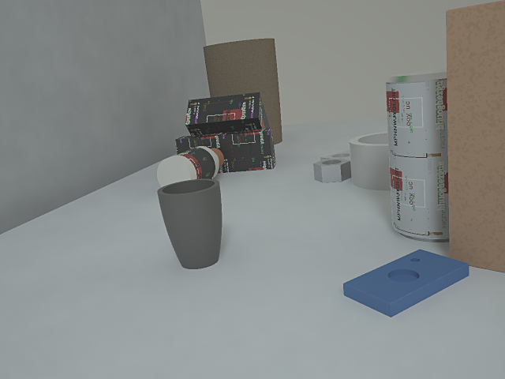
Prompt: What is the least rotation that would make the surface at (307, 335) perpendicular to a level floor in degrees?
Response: 90 deg.

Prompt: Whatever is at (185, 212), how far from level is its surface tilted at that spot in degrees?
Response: 87 deg.

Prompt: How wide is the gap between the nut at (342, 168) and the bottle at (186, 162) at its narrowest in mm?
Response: 132 millimeters.

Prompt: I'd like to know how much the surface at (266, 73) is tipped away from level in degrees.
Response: 89 deg.

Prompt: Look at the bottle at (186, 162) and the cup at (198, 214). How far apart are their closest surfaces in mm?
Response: 191 millimeters.

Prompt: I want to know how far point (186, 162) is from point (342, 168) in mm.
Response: 187 millimeters.

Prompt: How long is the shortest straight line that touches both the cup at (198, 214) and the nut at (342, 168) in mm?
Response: 216 millimeters.

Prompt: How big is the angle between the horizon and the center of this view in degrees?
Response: 14 deg.

